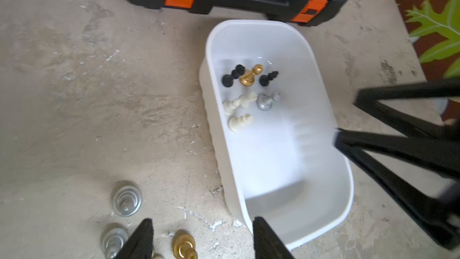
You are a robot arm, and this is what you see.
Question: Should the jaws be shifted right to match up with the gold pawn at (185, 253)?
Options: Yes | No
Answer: No

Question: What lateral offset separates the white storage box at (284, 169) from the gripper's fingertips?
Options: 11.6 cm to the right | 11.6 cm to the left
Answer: 11.6 cm to the right

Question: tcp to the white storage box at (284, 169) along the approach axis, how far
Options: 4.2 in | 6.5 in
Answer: 6.5 in

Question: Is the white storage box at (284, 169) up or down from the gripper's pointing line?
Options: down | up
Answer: down

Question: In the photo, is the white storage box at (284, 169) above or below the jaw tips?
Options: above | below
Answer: above

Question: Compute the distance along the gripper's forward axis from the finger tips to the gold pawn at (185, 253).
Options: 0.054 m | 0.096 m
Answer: 0.054 m

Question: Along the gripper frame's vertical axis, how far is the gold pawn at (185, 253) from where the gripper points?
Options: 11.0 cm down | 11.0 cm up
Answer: 11.0 cm down

